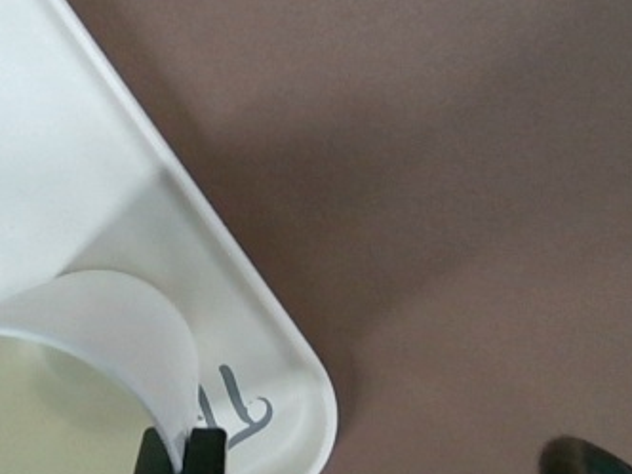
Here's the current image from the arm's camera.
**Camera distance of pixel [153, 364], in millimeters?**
169

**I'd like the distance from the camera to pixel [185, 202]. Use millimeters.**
213

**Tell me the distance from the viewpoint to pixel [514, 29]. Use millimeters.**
205

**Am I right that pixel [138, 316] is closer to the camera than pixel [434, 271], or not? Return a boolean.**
true

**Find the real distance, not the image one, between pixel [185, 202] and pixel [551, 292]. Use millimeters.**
111

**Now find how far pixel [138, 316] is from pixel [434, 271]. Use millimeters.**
89

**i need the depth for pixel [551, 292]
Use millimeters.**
227

